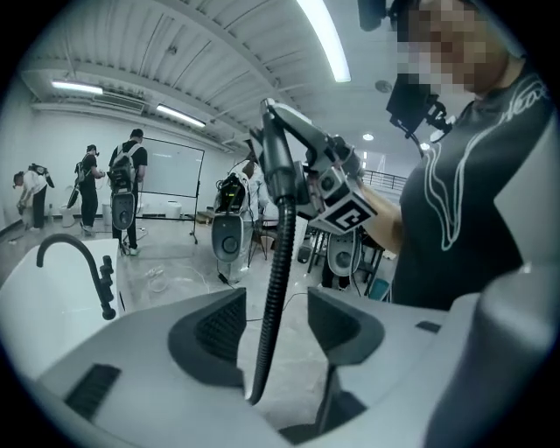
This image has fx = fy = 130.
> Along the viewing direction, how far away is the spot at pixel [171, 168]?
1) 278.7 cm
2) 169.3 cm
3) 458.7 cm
2)
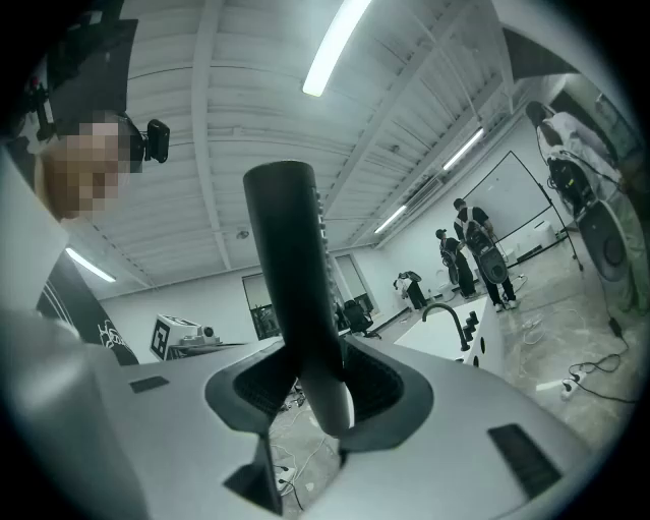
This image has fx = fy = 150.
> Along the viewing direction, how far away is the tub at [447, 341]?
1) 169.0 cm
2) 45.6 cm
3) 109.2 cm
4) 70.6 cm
3)
